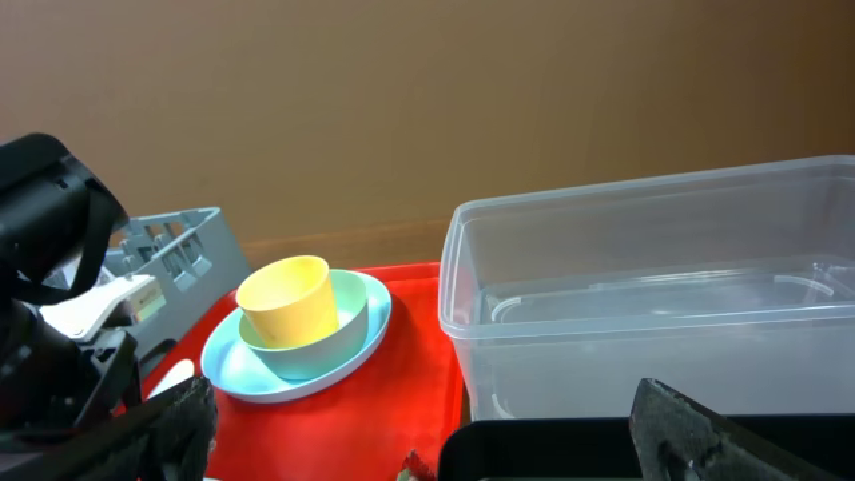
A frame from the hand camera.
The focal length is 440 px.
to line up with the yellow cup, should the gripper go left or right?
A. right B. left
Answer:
B
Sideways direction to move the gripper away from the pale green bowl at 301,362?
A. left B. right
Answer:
B
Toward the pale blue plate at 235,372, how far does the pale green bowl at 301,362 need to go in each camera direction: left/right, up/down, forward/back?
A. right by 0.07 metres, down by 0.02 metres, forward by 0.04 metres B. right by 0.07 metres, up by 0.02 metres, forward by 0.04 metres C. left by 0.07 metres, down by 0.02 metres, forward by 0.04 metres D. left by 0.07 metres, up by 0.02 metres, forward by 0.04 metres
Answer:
C
